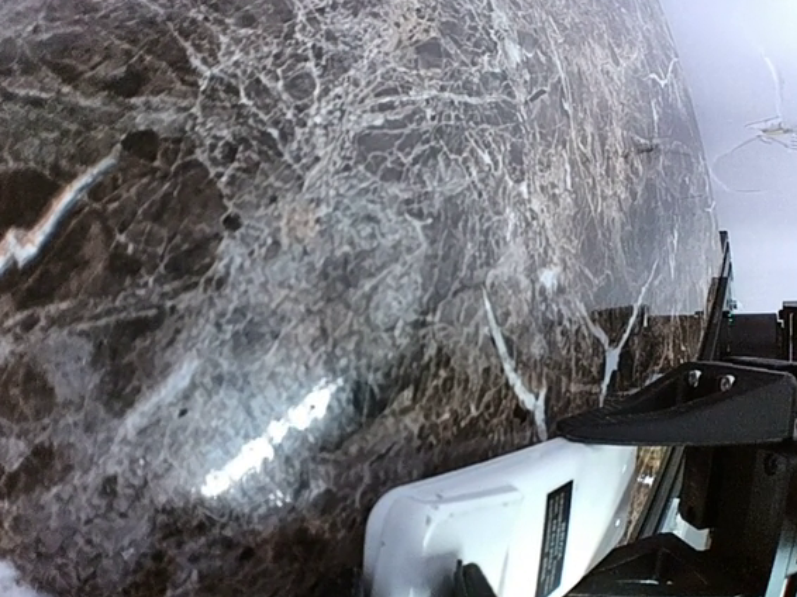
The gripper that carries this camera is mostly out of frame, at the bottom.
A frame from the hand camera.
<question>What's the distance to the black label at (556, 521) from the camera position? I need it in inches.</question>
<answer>4.9 inches</answer>
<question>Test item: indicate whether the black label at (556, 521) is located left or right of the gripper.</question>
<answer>right</answer>
